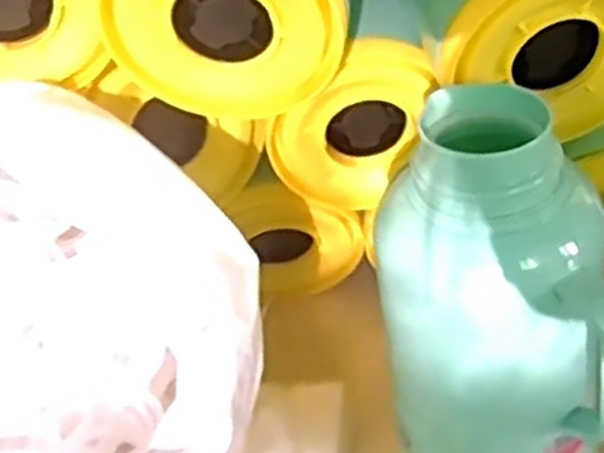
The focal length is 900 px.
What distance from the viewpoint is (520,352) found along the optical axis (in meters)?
0.463

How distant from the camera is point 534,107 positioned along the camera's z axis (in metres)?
0.454

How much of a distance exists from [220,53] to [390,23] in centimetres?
13.7

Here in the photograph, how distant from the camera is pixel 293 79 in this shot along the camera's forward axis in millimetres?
520

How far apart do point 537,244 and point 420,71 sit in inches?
5.98

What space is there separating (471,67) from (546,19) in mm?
49

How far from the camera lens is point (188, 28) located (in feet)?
1.663

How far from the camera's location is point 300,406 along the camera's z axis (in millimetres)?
610

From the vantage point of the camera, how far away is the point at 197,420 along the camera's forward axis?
1.462 ft

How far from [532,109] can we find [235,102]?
18.0cm

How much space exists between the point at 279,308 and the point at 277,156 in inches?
6.53

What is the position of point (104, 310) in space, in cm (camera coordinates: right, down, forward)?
(-10.8, 4.6, 52.3)

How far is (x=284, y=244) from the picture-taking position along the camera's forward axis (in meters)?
0.710

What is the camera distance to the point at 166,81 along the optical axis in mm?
528

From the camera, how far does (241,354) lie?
46.0cm

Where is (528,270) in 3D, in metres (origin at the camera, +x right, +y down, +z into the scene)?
(0.120, 0.024, 0.465)

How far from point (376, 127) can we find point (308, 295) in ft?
0.603

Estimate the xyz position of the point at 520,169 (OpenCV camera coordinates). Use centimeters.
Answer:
(11.0, -2.8, 44.1)
